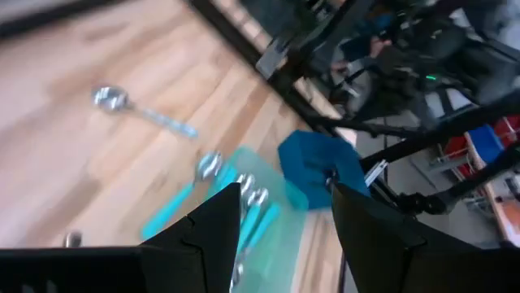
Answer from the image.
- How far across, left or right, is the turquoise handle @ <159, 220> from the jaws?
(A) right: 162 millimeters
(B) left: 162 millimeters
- B
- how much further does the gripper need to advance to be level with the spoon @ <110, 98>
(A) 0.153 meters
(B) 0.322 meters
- B
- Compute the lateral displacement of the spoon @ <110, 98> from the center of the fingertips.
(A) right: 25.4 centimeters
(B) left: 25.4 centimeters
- B
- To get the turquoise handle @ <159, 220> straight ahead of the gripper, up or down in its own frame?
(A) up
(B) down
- B
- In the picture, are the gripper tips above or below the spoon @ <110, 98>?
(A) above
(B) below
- B
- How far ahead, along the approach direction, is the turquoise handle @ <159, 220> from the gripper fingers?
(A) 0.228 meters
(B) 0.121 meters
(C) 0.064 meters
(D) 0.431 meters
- A
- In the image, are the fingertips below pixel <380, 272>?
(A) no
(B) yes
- A
